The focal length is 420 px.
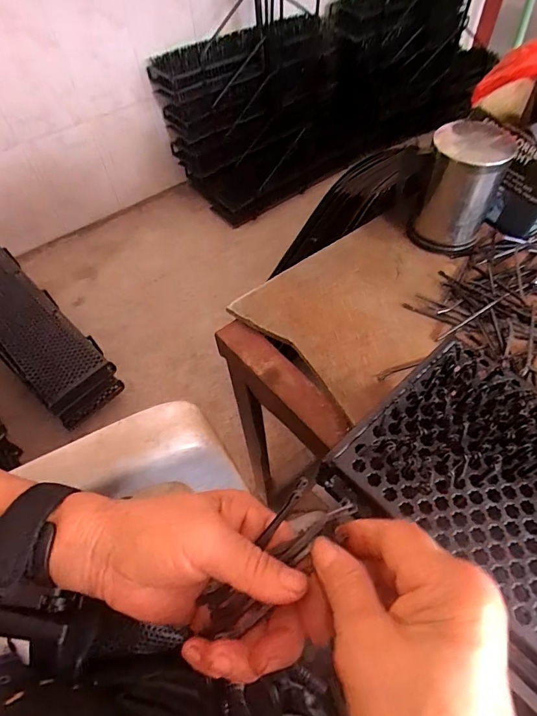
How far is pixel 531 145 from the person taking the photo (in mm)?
430

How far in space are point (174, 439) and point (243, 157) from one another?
1.290 meters

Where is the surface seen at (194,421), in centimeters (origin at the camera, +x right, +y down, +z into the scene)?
(-5.5, 4.7, 31.0)

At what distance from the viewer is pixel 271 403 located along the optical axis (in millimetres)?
427

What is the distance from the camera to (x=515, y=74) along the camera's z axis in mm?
501

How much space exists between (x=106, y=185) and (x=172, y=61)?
401mm

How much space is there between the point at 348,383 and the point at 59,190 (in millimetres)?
1213

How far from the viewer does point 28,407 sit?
2.962 ft

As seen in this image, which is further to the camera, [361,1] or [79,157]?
[361,1]

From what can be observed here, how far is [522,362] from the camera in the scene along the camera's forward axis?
0.392 meters

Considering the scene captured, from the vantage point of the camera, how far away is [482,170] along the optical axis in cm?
41.3

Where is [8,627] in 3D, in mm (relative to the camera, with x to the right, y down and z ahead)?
(-137, 142, 220)

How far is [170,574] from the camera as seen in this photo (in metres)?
0.193

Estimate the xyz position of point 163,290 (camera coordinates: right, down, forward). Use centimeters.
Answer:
(-32.1, -20.6, 127.6)

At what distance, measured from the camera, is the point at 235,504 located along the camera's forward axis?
222 millimetres

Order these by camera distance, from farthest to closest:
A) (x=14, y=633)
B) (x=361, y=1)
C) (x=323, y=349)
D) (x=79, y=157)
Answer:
(x=361, y=1) > (x=79, y=157) > (x=323, y=349) > (x=14, y=633)

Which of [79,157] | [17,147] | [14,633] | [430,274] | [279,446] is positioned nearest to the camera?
[14,633]

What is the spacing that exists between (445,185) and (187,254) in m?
0.872

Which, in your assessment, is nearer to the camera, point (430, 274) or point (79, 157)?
point (430, 274)

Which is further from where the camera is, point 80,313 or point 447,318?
point 80,313

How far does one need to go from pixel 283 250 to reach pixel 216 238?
19.4 cm

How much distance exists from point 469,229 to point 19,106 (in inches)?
36.56

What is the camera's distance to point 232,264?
3.974 feet
